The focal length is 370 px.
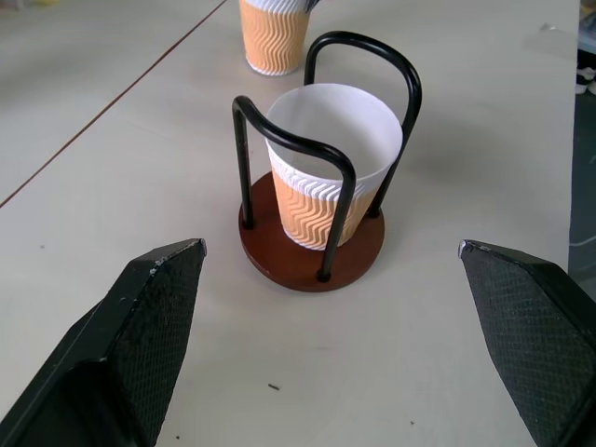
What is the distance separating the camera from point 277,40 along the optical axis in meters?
0.307

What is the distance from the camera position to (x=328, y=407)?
0.654 feet

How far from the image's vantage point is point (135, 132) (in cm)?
29.0

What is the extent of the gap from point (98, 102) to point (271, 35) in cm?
15.5

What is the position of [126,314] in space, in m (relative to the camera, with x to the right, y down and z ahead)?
(-0.029, 0.015, 0.062)

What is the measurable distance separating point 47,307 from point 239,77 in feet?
0.786

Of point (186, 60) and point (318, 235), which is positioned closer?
point (318, 235)

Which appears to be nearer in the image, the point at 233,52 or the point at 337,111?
the point at 337,111

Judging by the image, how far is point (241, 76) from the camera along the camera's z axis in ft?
1.103

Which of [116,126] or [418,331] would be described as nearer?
[418,331]

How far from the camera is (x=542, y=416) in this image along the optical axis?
0.069 metres

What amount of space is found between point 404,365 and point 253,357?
0.289 ft

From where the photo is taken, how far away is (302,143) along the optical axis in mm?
143

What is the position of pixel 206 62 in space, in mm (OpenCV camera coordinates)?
(-85, -152, 342)

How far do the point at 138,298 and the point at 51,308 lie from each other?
19.3 centimetres

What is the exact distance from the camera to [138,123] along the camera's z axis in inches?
11.64

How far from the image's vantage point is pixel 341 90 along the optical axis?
0.667ft

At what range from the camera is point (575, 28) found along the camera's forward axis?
426mm

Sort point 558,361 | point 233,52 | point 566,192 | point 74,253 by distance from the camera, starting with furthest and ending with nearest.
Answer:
point 233,52 > point 566,192 > point 74,253 > point 558,361

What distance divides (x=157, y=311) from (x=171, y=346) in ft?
0.035

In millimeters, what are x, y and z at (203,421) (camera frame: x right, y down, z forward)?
(-49, 102, 190)

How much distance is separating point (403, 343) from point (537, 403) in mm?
156

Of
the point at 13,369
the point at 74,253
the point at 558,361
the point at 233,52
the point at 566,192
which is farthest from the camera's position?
the point at 233,52
